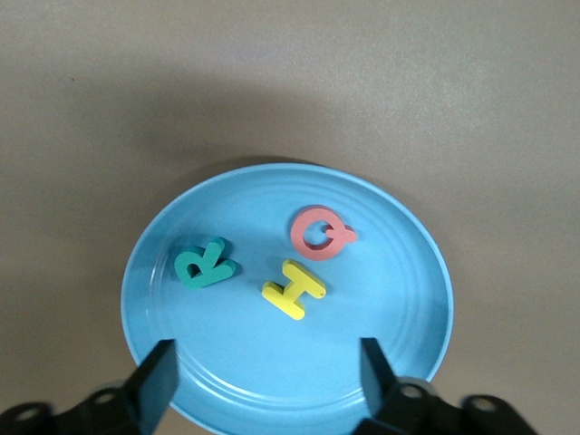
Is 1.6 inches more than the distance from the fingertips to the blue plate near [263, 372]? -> no
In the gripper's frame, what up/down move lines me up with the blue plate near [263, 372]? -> down: 2.1 inches
